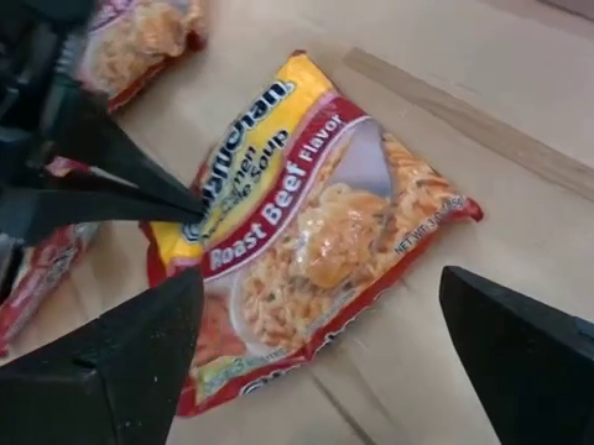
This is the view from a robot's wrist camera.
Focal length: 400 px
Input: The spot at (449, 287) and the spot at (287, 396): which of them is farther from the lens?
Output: spot at (287, 396)
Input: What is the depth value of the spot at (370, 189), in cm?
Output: 15.2
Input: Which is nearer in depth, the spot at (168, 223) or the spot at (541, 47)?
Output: spot at (541, 47)
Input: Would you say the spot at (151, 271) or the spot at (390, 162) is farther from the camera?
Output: spot at (151, 271)
